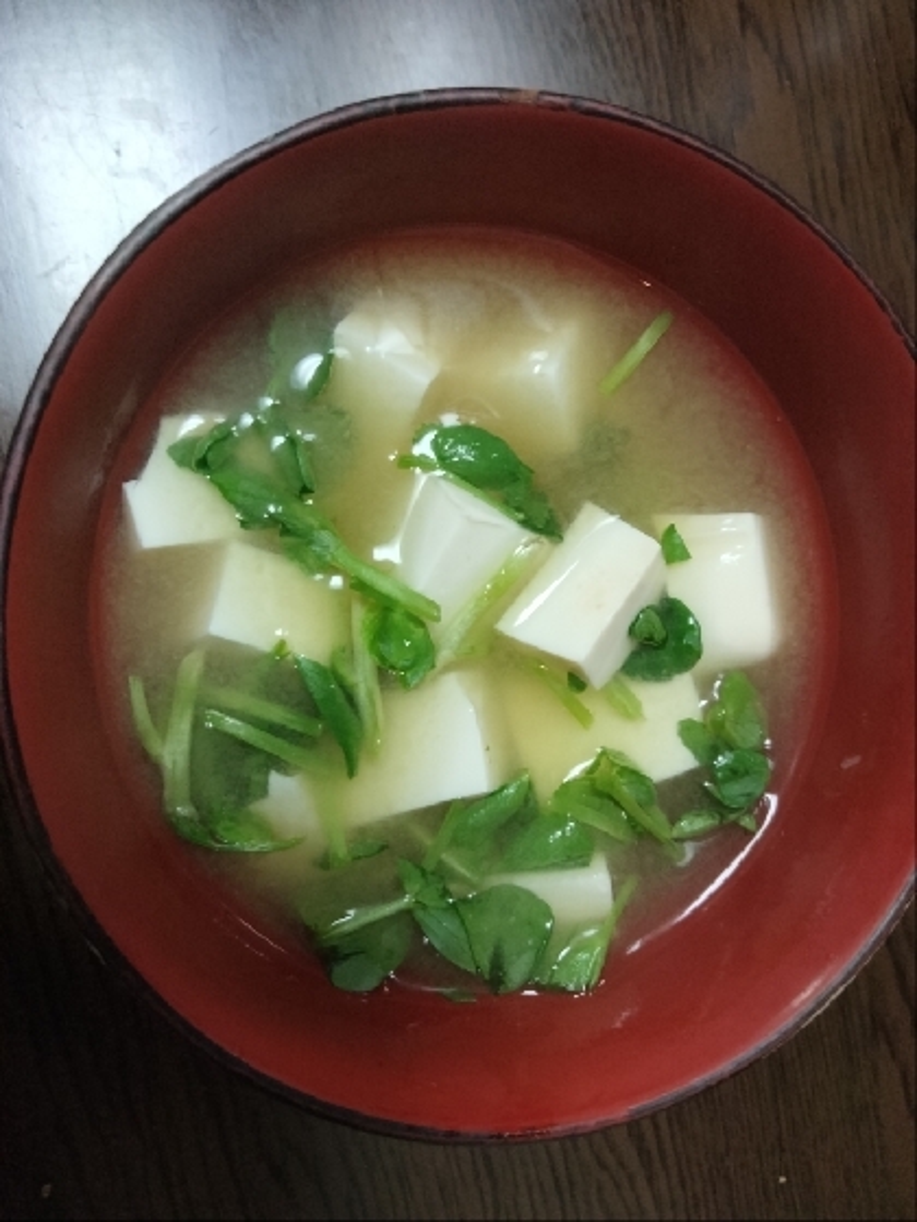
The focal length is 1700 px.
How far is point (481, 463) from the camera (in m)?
0.21
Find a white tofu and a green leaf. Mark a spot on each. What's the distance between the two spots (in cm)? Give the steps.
White tofu: at (422, 753), depth ≈ 21.1 cm
Green leaf: at (485, 472), depth ≈ 20.9 cm
Gap in the image plane ≈ 3.6 cm
Depth gap = 21.1 − 20.9 = 0.2 cm
Distance = √(gap in the image plane² + depth gap²) = √(3.6² + 0.2²) = 3.6 cm
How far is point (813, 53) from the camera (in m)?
0.22
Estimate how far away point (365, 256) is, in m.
0.21
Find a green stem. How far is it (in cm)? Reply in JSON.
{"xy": [180, 738], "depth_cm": 20.7}
